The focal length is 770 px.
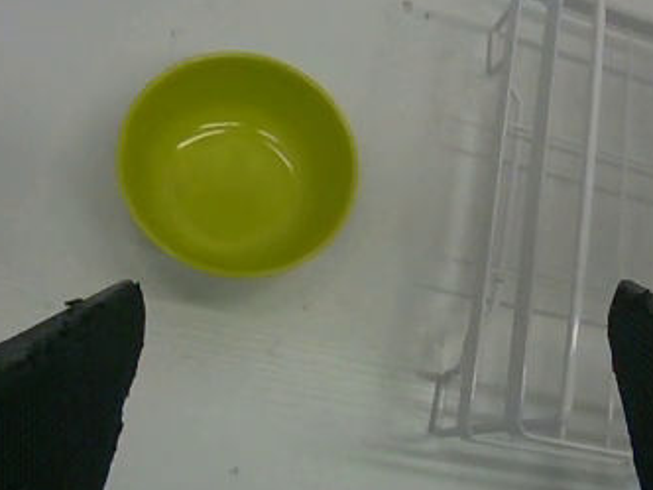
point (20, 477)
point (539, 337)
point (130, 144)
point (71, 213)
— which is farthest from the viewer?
point (539, 337)

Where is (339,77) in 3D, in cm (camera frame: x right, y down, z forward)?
(0.8, -9.8, 44.5)

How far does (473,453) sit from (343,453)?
0.233 ft

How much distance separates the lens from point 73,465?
12.5 centimetres

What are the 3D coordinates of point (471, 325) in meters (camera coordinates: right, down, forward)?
(0.081, 0.045, 0.425)

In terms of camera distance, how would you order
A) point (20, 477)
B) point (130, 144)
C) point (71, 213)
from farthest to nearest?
point (71, 213)
point (130, 144)
point (20, 477)

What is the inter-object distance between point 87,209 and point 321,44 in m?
0.161

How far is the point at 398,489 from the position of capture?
39.6cm

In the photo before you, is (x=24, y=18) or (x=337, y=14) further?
(x=337, y=14)

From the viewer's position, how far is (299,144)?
403 millimetres

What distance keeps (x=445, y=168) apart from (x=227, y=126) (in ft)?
0.423

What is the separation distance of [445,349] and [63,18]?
0.890 ft

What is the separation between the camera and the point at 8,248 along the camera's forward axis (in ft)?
1.265

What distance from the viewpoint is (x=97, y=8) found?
42.4 centimetres

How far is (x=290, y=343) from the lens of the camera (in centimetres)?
40.3

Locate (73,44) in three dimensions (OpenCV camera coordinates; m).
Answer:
(-0.133, -0.107, 0.416)

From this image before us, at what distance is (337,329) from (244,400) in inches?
2.33

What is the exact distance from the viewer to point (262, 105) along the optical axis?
1.313 ft

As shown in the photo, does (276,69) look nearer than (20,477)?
No

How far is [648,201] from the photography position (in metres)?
0.471

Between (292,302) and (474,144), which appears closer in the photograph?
(292,302)

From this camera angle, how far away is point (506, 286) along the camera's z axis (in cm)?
43.7

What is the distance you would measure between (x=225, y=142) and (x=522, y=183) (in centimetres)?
17.9
